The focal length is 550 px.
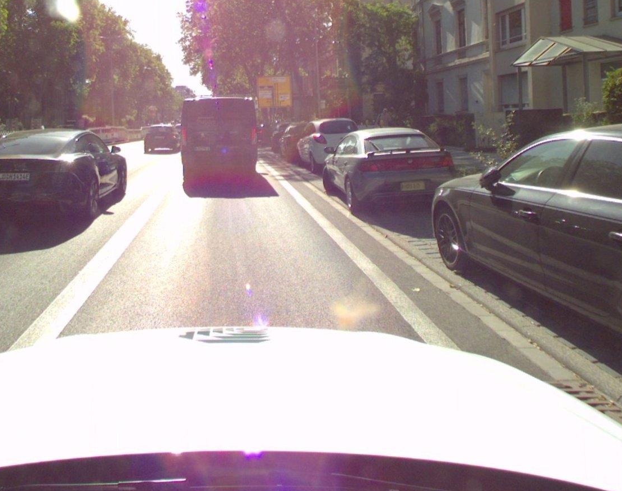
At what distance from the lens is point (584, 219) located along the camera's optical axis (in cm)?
382

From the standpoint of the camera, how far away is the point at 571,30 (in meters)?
21.4

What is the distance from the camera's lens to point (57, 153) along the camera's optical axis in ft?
24.6

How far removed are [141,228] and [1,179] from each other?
6.81 ft

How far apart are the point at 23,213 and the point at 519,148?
6012 millimetres

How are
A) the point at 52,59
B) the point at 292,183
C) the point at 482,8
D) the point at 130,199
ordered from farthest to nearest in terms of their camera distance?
1. the point at 52,59
2. the point at 482,8
3. the point at 292,183
4. the point at 130,199

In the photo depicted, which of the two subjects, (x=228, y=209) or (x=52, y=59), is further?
(x=52, y=59)

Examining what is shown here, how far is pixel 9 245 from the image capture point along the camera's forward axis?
6563 mm

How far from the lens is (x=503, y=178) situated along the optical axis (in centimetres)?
494

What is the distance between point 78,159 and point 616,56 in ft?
61.3

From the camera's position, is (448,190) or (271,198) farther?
(271,198)

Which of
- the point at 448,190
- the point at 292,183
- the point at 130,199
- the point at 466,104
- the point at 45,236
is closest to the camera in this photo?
the point at 448,190

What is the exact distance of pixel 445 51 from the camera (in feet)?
107

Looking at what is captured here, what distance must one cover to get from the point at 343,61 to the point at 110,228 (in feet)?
174

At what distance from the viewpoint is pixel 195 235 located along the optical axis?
7387mm

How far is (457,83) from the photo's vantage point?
104 ft

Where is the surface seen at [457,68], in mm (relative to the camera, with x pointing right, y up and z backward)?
(8155, 9927, -31506)

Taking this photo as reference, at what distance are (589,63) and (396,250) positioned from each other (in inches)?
564

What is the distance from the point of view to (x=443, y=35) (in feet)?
107

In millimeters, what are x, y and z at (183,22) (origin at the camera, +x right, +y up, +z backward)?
(-13268, 22607, -52619)

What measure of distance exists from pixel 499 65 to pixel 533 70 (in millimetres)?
2918

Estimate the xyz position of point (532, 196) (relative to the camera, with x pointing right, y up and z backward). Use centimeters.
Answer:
(158, 39, -438)

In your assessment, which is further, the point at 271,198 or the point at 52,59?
the point at 52,59
